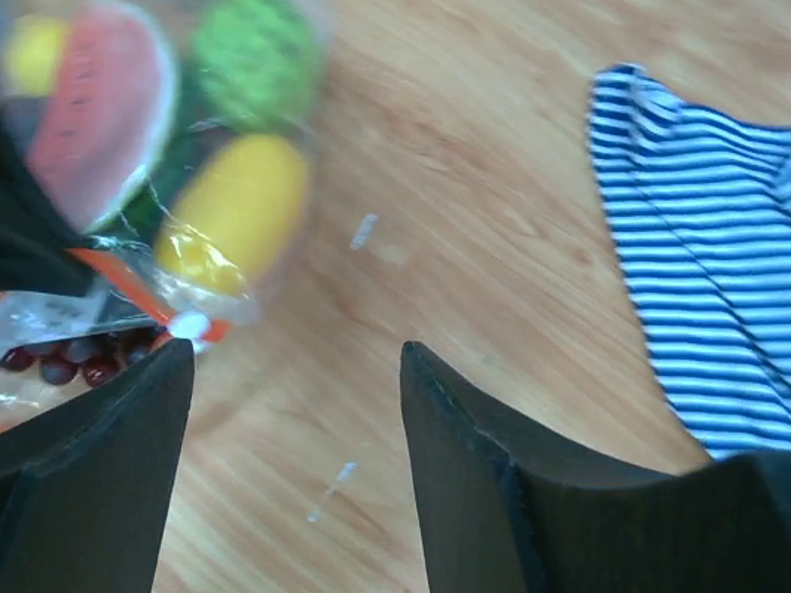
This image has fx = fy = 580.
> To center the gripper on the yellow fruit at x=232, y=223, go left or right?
left
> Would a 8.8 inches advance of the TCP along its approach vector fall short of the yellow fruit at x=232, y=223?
nope
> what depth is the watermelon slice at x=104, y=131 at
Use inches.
10.6 inches
